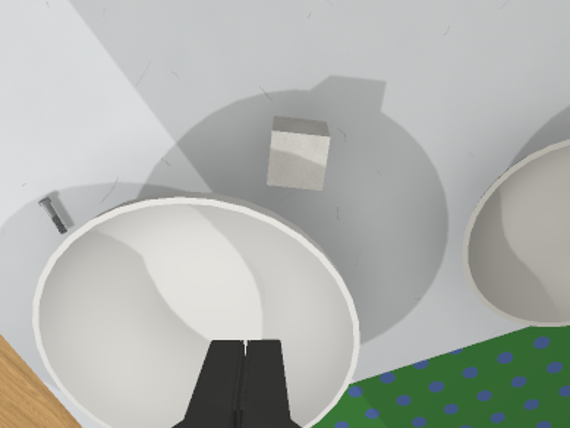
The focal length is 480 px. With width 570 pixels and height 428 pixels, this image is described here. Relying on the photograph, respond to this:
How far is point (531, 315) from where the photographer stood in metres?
0.27

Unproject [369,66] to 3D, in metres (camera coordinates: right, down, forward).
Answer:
(0.041, -0.071, 0.230)

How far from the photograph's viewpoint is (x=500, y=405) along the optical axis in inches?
12.94

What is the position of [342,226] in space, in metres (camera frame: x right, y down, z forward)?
(0.032, 0.007, 0.268)

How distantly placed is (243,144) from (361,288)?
0.364 ft

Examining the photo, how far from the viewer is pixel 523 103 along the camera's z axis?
0.778 ft

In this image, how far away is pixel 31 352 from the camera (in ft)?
1.02

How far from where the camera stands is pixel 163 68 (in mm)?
231

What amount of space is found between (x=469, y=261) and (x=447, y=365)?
0.318 ft

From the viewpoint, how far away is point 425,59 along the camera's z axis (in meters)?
0.23

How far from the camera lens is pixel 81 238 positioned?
229mm

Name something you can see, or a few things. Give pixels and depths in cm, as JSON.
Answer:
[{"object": "bowl", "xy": [183, 295], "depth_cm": 28.4}, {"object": "bolt", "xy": [53, 214], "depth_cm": 26.1}, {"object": "block", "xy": [298, 153], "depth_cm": 22.1}]

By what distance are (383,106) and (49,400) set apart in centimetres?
139.0

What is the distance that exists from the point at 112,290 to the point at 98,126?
0.309ft

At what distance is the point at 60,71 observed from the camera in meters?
0.23
